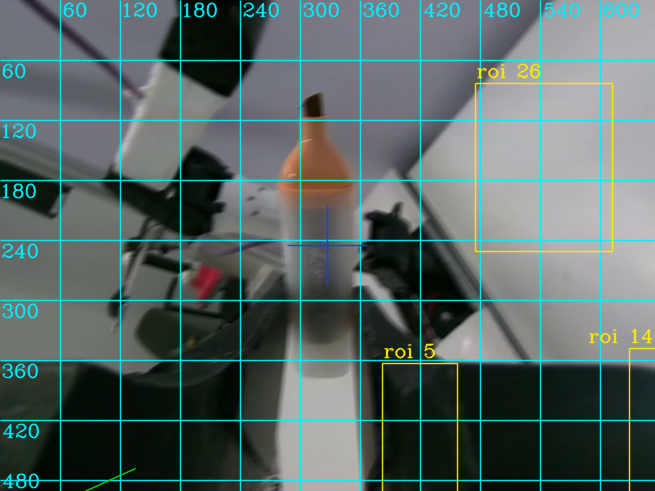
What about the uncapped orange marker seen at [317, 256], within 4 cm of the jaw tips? yes
